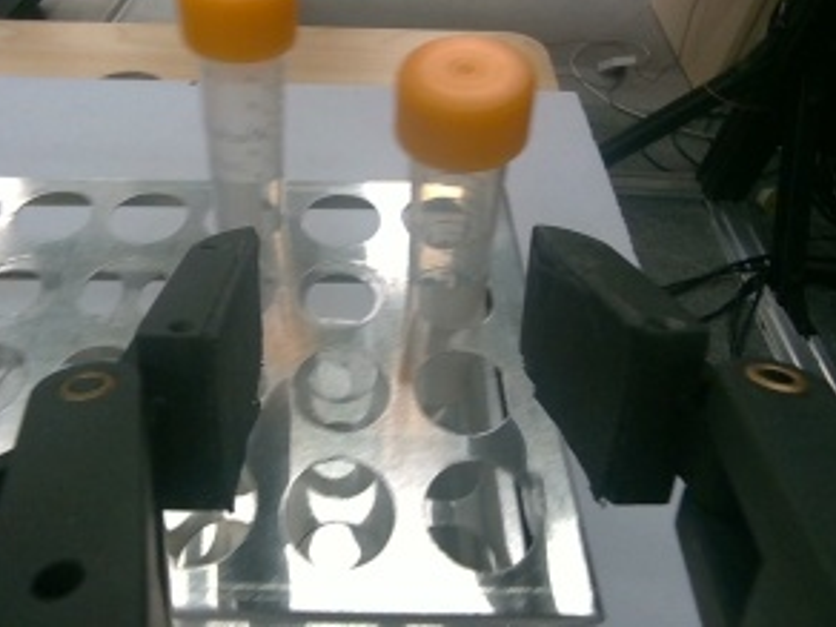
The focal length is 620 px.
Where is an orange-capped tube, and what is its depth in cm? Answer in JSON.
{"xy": [465, 81], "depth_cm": 9.0}
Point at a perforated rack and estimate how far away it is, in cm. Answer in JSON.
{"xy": [419, 456], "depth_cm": 10.9}
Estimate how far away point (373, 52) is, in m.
0.38
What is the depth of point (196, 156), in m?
0.28
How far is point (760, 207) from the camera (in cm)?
127.3
